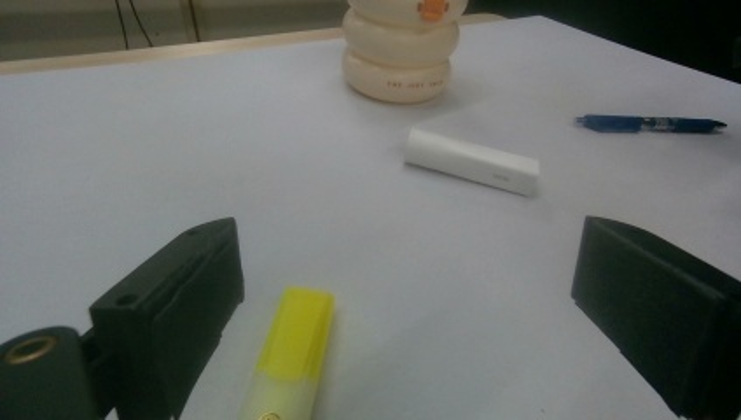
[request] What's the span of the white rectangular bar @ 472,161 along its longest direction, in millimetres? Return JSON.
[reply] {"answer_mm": 88}
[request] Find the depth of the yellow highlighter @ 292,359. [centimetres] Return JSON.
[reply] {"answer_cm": 14.3}
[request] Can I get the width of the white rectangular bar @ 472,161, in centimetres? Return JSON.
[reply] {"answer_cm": 2.3}
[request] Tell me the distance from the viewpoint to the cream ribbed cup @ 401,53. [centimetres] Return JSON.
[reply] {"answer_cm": 30.4}
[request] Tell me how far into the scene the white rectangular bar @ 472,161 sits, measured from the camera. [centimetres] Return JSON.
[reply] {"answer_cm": 25.2}
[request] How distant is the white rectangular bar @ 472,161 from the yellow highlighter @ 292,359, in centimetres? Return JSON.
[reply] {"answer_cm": 17.1}
